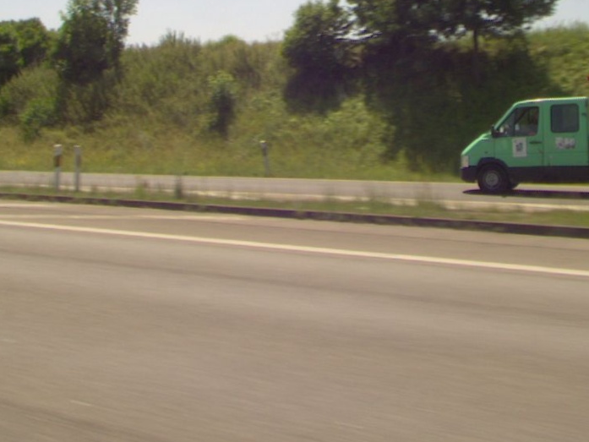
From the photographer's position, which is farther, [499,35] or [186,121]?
[186,121]

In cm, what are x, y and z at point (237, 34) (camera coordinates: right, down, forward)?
(-270, -836, 3805)

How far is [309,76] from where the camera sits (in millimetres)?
32810

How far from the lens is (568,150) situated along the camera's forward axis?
59.7 feet

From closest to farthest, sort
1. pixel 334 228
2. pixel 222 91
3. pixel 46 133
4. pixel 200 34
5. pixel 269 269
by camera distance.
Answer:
1. pixel 269 269
2. pixel 334 228
3. pixel 222 91
4. pixel 46 133
5. pixel 200 34

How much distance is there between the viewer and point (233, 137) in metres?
30.7

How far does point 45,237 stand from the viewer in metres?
11.1

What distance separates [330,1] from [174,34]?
991cm

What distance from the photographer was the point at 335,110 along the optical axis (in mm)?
30317

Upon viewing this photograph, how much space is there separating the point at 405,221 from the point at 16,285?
6.60 metres

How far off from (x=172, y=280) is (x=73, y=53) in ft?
110

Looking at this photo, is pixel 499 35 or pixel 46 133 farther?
pixel 46 133

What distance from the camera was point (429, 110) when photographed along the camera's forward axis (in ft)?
94.0

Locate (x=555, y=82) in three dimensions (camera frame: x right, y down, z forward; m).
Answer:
(8.87, -4.55, 28.17)

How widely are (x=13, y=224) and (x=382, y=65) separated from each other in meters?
21.5

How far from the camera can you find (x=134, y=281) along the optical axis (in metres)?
8.16

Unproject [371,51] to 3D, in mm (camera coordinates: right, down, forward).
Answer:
(3100, -6545, 33109)

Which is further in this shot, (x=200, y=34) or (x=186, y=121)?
(x=200, y=34)

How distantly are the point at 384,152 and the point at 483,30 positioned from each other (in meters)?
5.83

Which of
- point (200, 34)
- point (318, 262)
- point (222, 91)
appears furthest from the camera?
point (200, 34)

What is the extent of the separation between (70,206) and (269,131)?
50.7ft

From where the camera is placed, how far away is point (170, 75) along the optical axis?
113 feet

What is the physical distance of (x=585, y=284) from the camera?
323 inches
